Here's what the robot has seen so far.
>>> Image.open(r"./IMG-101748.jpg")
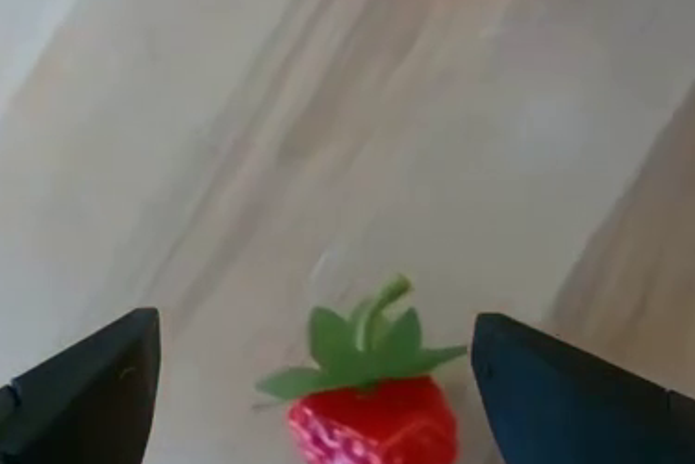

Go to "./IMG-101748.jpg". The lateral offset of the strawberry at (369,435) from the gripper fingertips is 0.9 cm right.
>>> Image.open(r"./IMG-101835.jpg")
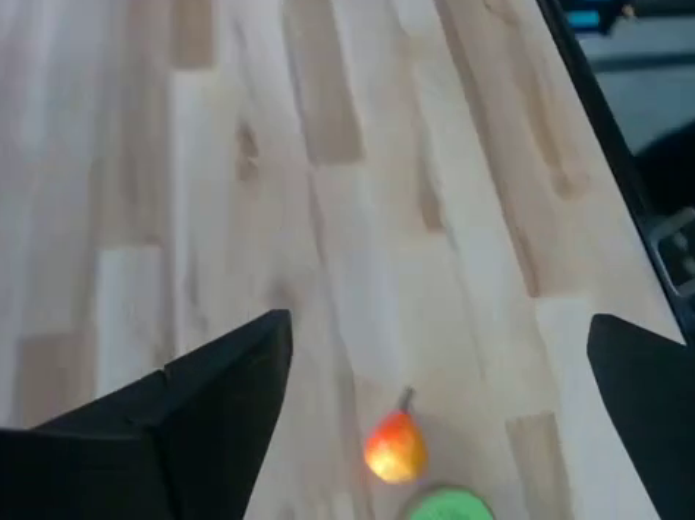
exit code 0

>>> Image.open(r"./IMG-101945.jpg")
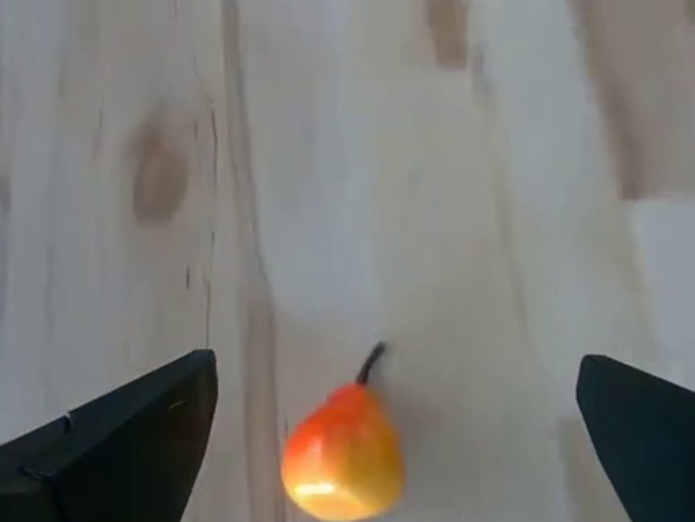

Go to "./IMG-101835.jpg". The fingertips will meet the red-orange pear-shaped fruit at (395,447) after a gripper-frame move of 1.4 cm left, 11.7 cm down and 9.9 cm forward.
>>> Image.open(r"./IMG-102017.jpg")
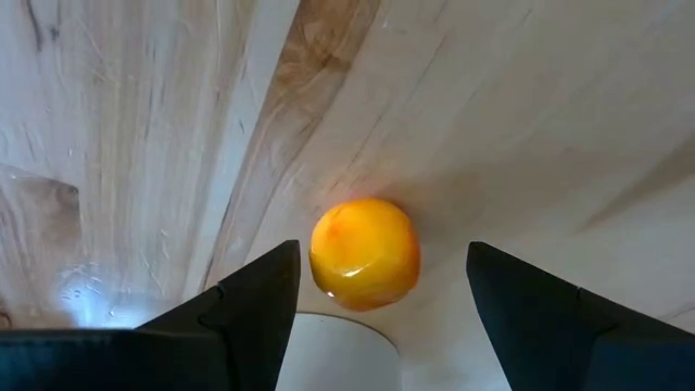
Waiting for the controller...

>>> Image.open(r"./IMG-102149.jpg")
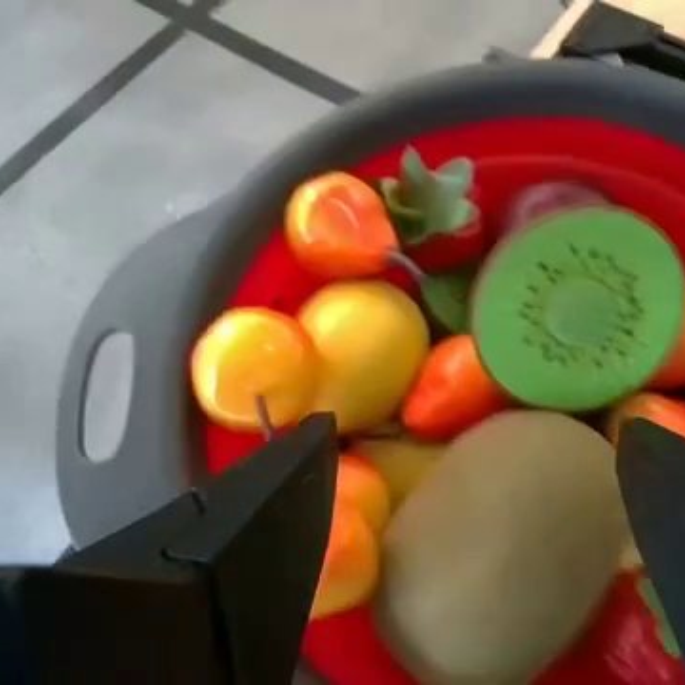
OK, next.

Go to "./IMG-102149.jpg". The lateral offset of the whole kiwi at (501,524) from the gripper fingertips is 0.6 cm right.
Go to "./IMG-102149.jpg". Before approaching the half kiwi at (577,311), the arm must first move 2.5 cm right and 1.4 cm up.
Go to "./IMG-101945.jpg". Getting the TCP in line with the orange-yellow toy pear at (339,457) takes 1.3 cm left and 2.6 cm down.
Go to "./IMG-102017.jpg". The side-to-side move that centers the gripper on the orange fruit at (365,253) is 0.6 cm left.
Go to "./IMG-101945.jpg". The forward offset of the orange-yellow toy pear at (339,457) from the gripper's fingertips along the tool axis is 1.0 cm.
